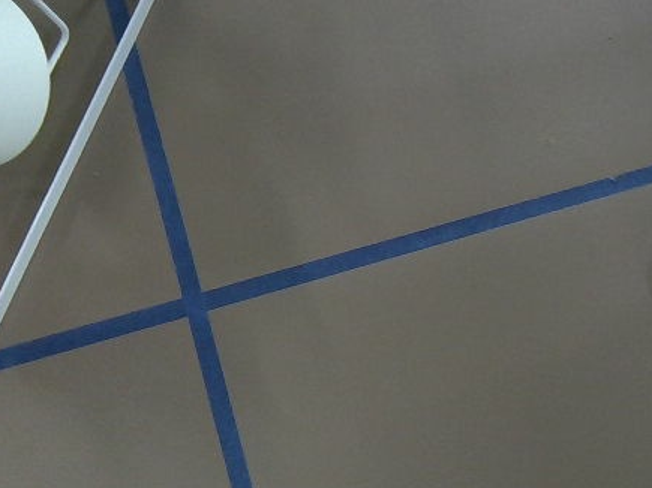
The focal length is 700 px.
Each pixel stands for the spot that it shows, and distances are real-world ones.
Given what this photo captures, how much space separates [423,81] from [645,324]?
0.586 feet

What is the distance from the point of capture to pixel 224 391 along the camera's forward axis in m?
0.357

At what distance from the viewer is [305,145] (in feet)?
1.219

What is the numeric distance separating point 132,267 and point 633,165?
275mm

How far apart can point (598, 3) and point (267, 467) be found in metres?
0.312

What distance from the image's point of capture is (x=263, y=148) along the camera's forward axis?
1.216 ft

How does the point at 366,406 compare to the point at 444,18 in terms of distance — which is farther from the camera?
the point at 444,18

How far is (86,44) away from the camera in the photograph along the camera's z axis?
1.221 ft

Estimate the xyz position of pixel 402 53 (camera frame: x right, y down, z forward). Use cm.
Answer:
(4.2, -10.5, 37.9)

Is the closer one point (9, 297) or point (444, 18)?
point (9, 297)

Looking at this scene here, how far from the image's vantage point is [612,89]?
1.251 ft

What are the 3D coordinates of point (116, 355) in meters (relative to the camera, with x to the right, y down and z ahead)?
(-0.105, 0.056, 0.357)

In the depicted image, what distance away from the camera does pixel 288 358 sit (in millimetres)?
360

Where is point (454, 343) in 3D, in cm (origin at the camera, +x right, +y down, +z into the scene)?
(6.8, 5.2, 36.3)

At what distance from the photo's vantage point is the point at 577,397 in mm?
363

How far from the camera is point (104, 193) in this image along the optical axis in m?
0.365

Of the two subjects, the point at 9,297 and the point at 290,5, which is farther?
the point at 290,5

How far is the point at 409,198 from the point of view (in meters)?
0.371

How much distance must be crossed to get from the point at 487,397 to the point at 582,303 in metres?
0.072

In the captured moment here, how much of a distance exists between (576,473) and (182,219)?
0.244m

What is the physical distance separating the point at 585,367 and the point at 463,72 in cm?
17.3
